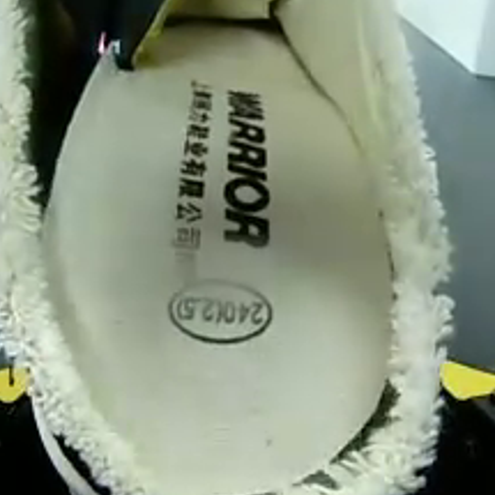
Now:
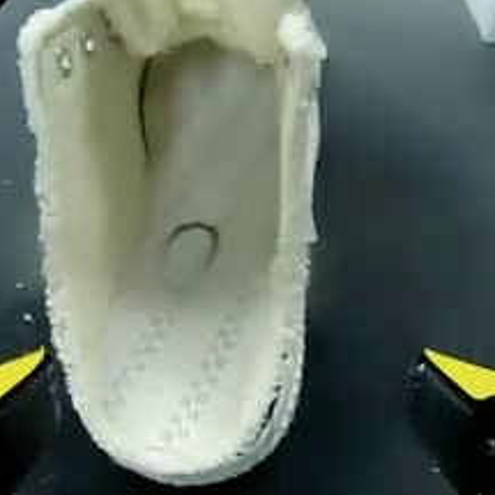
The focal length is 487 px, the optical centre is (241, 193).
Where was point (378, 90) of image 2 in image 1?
hidden
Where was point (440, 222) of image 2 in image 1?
[490, 216]
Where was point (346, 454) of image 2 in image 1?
out of view
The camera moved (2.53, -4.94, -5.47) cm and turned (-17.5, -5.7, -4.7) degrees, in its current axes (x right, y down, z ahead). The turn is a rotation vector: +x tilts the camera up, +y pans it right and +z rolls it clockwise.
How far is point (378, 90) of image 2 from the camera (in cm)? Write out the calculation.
Match in image 1: hidden, so can't triangulate
Estimated depth ≈ 28.1 cm
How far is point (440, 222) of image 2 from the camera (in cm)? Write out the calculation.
Match in image 1: (490, 216)
Lens distortion: too large to triangulate
Estimated depth ≈ 22.3 cm
